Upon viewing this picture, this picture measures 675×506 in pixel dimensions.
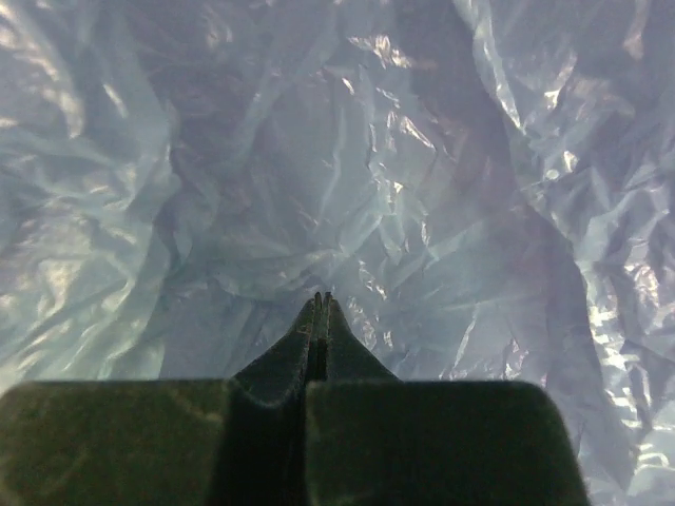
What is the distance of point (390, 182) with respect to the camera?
0.228 m

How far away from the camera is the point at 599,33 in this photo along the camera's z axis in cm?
23.2

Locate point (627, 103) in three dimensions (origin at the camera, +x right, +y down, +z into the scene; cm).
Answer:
(16.7, -8.8, 23.8)

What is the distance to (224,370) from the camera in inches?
9.25

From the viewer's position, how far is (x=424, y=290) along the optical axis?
238 mm

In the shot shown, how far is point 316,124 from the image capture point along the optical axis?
0.749 ft

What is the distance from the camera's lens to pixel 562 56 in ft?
0.763

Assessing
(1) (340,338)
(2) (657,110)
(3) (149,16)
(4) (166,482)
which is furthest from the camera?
(2) (657,110)

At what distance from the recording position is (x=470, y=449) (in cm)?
3.1

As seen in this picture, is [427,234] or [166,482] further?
[427,234]

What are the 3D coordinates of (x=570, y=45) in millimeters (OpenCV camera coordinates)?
(130, -119, 232)

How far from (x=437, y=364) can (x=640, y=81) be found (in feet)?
0.662

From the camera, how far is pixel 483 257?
23.7cm

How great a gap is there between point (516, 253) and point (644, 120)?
11.0cm

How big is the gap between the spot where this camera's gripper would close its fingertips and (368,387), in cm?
11.5

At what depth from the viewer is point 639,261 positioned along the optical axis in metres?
0.246

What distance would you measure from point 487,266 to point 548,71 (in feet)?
0.381

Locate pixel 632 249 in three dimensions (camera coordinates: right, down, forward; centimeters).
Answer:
(17.4, -0.4, 24.5)

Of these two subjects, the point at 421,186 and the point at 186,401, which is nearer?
the point at 186,401

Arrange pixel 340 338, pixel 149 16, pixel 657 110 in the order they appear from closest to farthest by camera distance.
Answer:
pixel 340 338 → pixel 149 16 → pixel 657 110

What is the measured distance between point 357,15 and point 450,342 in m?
0.189

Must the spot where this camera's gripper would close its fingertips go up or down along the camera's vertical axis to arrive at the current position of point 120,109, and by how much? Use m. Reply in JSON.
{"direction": "up", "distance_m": 0.100}

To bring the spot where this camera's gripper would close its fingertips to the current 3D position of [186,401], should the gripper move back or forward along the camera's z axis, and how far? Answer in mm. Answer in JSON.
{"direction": "back", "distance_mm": 115}

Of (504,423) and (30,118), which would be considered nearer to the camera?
(504,423)

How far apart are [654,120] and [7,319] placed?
39.6 centimetres

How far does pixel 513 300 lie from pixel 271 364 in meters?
0.190

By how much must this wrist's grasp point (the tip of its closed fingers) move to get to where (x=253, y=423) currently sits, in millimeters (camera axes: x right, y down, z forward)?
(-3, -1, -104)
